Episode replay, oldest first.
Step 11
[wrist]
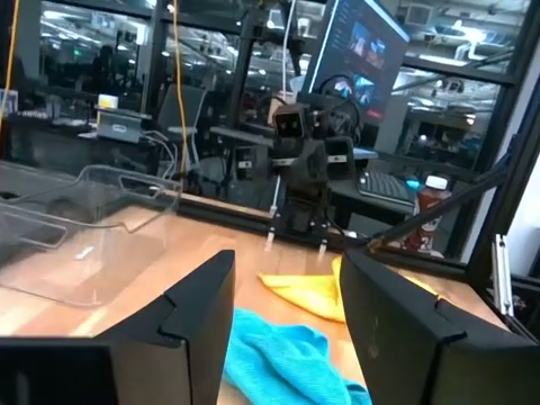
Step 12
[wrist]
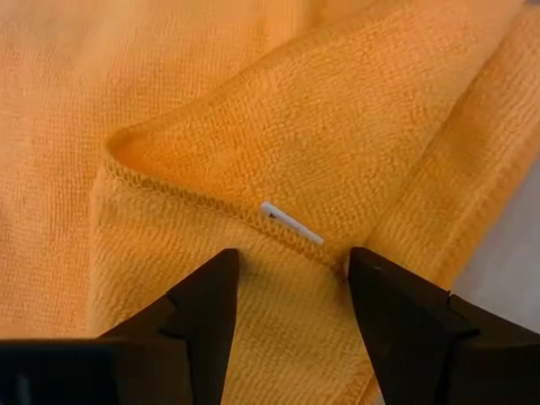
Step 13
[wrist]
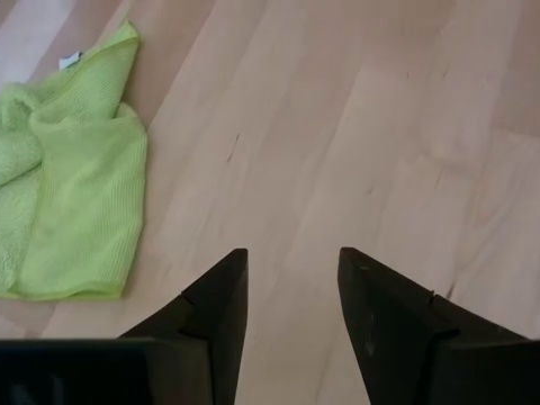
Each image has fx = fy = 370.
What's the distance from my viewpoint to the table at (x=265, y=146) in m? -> 0.27 meters
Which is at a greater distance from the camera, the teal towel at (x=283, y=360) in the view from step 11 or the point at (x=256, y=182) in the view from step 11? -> The point at (x=256, y=182) in the view from step 11
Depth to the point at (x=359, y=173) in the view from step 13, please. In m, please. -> 0.25 meters
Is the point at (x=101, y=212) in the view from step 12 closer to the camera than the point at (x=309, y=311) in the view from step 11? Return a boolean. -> True
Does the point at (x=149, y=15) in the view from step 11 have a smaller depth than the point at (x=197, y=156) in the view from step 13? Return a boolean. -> False
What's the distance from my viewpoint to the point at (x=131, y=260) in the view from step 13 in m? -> 0.25 meters
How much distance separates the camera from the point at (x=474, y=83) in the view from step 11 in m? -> 3.00 meters
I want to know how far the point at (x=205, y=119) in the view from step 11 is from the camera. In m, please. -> 3.05 meters
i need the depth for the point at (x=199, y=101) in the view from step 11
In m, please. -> 2.90 meters
